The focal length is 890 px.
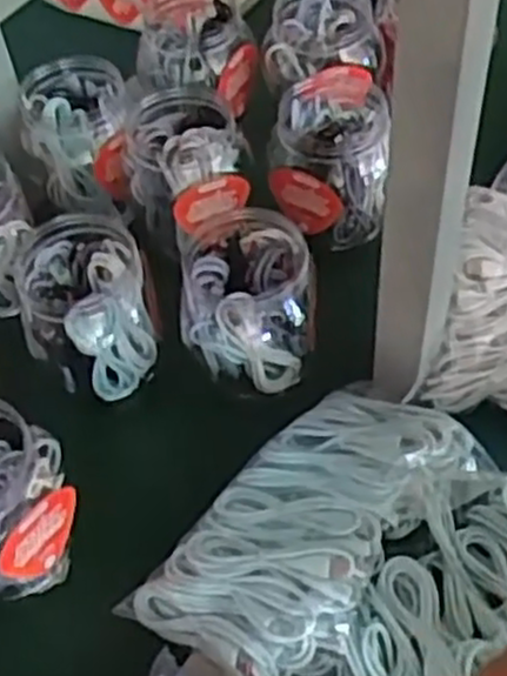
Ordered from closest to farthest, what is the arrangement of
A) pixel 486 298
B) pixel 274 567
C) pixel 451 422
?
1. pixel 274 567
2. pixel 451 422
3. pixel 486 298

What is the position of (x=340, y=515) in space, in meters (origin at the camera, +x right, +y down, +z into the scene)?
(0.061, 0.125, 0.630)

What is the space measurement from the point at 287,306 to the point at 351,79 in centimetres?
26.3

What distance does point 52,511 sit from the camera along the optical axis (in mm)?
602

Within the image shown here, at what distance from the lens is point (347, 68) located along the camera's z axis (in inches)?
32.31

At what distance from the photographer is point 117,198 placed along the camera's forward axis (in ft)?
2.77

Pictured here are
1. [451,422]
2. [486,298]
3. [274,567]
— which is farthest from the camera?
[486,298]

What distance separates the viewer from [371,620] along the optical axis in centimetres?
59.1

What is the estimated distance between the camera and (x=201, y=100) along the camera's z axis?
0.79 meters

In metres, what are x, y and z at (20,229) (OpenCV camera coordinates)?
(-0.194, -0.090, 0.748)

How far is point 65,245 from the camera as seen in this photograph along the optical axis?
70.9cm

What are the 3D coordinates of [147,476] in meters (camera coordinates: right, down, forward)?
(-0.093, 0.122, 0.786)

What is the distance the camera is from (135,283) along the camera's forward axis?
686mm

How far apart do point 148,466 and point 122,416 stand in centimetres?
4.9

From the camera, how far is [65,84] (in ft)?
2.70

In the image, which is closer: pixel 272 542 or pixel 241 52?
pixel 272 542

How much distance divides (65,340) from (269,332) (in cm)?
15.6

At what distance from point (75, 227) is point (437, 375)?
1.007 ft

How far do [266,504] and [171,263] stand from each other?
0.921 feet

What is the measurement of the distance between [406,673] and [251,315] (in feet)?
0.86

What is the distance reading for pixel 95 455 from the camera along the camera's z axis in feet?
2.54

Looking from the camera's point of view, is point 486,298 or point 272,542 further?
point 486,298

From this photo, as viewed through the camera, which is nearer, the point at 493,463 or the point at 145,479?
the point at 493,463
